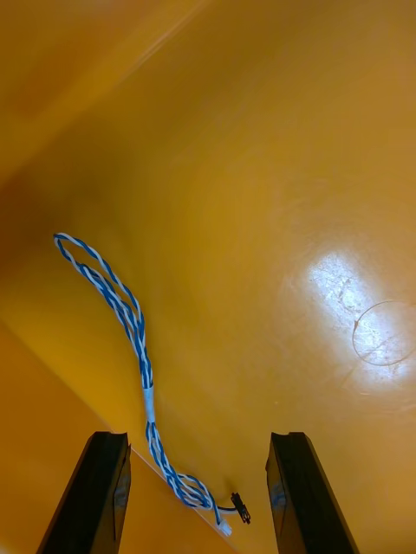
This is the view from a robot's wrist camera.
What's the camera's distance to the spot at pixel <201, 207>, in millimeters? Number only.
138
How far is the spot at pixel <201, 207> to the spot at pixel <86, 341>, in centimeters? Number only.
7.8
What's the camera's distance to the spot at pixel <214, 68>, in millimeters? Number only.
124
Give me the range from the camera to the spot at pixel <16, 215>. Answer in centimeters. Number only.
13.7
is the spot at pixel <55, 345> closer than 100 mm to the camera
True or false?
False
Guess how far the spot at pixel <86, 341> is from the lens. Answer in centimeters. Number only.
15.3
